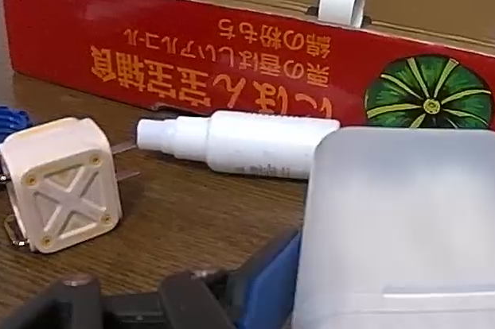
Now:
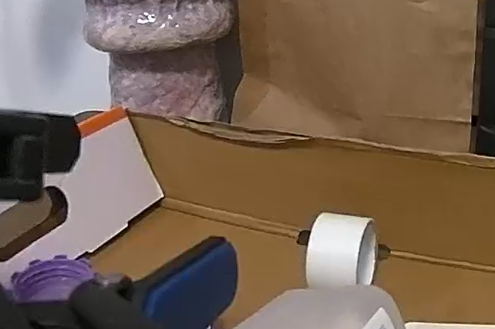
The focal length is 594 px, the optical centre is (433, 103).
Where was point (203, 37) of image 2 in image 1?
out of view
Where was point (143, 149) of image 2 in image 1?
out of view
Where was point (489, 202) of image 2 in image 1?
out of view
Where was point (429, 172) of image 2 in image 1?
out of view
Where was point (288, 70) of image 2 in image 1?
out of view
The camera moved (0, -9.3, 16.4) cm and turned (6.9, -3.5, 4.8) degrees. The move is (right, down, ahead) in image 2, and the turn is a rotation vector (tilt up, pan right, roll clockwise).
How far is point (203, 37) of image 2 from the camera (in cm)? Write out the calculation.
Match in image 1: out of view, so can't triangulate
Estimated depth ≈ 44.5 cm
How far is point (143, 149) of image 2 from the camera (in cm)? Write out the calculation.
Match in image 1: out of view, so can't triangulate
Estimated depth ≈ 36.9 cm
